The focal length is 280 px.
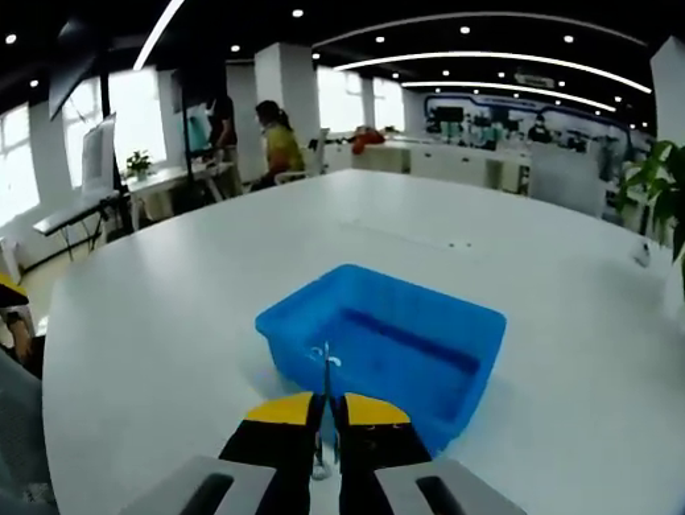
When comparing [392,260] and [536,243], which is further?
[536,243]

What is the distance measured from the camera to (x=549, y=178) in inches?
43.28

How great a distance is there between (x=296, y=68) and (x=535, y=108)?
13.530 ft

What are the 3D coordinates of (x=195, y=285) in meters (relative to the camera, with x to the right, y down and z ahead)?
(-0.205, 0.040, 0.352)

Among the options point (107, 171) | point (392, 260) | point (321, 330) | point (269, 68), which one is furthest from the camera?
point (269, 68)

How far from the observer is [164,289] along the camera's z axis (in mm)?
343

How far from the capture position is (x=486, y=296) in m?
0.309

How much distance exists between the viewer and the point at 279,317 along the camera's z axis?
22.3 centimetres

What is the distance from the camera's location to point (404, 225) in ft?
1.741

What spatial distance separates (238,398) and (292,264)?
232 millimetres

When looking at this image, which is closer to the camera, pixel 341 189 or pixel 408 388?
pixel 408 388

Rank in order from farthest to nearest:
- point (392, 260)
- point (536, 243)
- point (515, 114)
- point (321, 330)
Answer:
point (515, 114) > point (536, 243) > point (392, 260) > point (321, 330)

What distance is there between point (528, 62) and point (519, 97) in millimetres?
860

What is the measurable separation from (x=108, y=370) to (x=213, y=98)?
1.671 metres

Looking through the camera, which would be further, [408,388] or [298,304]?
[298,304]

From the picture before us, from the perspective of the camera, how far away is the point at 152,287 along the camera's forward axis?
0.350 meters

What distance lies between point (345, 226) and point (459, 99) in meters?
5.408

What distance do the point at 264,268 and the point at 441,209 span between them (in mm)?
437

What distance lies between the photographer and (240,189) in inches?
93.94

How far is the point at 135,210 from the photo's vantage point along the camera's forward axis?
156.9 cm

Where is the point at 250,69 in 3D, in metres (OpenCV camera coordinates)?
(-1.493, -3.157, 3.707)

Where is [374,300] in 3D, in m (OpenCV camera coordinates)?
(0.031, 0.042, 0.270)

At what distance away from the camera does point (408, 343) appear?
0.801 ft
